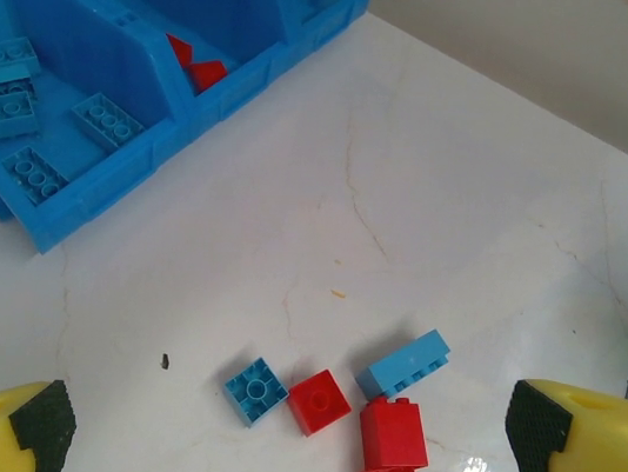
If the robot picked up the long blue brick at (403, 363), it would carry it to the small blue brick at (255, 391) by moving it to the left in the frame.
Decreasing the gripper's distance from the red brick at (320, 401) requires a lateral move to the right.
